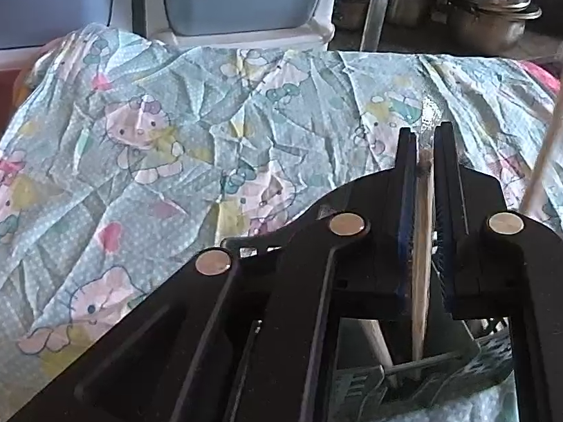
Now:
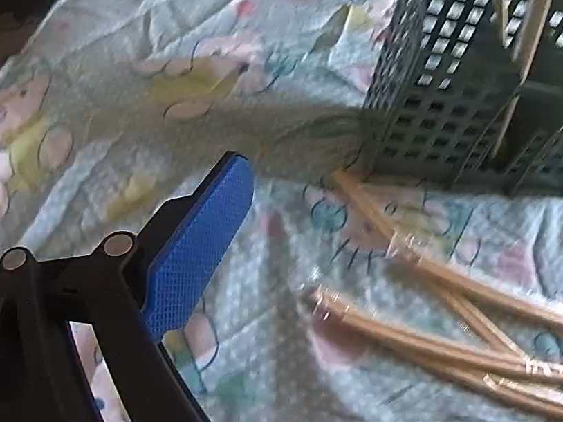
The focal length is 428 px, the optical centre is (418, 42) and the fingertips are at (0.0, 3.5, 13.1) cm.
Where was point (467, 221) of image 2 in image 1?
out of view
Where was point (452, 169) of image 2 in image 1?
[353, 406]
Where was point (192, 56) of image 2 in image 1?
[70, 318]
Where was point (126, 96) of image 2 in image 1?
[26, 374]
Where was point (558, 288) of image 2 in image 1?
out of view
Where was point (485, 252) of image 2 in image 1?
out of view
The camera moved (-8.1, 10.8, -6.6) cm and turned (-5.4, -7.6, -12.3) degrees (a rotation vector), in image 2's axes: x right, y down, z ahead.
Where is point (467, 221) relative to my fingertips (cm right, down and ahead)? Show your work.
Same point in image 1: out of view, so can't triangulate
Depth ≈ 26.2 cm
Right of the camera ≈ 3.2 cm
Down from the camera ≈ 11.7 cm
Offset = (right, down, depth) − fingertips = (3.2, 11.7, 26.2) − (0.0, 3.5, 13.1) = (3.2, 8.2, 13.1) cm
Between the fingers? no
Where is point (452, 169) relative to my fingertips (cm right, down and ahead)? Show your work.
Same point in image 1: (353, 406)
Lens distortion: too large to triangulate
Depth ≈ 27.6 cm
Right of the camera ≈ 2.3 cm
Down from the camera ≈ 8.5 cm
Offset = (right, down, depth) − fingertips = (2.3, 8.5, 27.6) − (0.0, 3.5, 13.1) = (2.3, 5.0, 14.5) cm
Between the fingers? no
